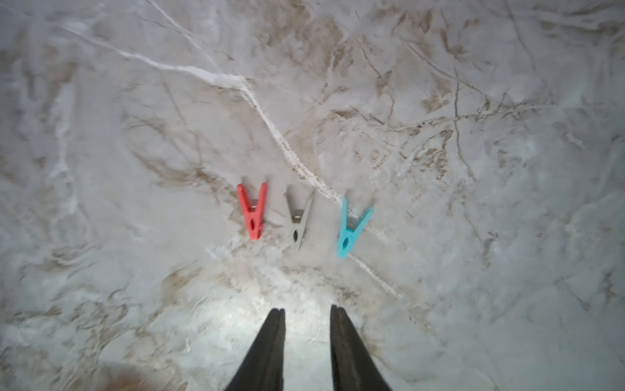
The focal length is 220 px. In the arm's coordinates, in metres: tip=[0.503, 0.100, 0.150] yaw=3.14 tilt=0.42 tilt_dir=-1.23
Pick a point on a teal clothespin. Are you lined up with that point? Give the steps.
Teal clothespin: at (348, 235)
Going straight down, the gripper lands at: (329, 236)
Offset right in the image ≈ 0.020 m
Offset up in the image ≈ 0.005 m
Image right, in the arm's axes = (cos(yaw), sin(yaw)) = (cos(3.14), sin(3.14)) = (-1.000, 0.002)
Image up, in the arm's axes = (-sin(yaw), cos(yaw)) = (-0.002, -1.000)
Move = offset right * image right + offset up * image up = 0.020 * (-1.000, 0.002) + 0.005 * (-0.002, -1.000) = (-0.020, -0.005) m
Goal = tip + move = (0.503, 0.100) + (-0.020, -0.005) = (0.483, 0.095) m
Length of the move = sqrt((-0.020)^2 + (-0.005)^2) = 0.021 m
Lined up (within 0.02 m)? 0.021 >= 0.02, so no
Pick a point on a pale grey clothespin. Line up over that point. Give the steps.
Pale grey clothespin: at (296, 228)
Going straight down, the gripper lands at: (329, 236)
Offset right in the image ≈ -0.032 m
Offset up in the image ≈ 0.010 m
Image right, in the arm's axes = (cos(yaw), sin(yaw)) = (cos(3.14), sin(3.14)) = (-1.000, 0.002)
Image up, in the arm's axes = (-sin(yaw), cos(yaw)) = (-0.002, -1.000)
Move = offset right * image right + offset up * image up = -0.032 * (-1.000, 0.002) + 0.010 * (-0.002, -1.000) = (0.032, -0.010) m
Goal = tip + move = (0.503, 0.100) + (0.032, -0.010) = (0.535, 0.090) m
Length of the move = sqrt(0.032^2 + (-0.010)^2) = 0.034 m
Lined up already (within 0.02 m)? 0.034 >= 0.02, so no
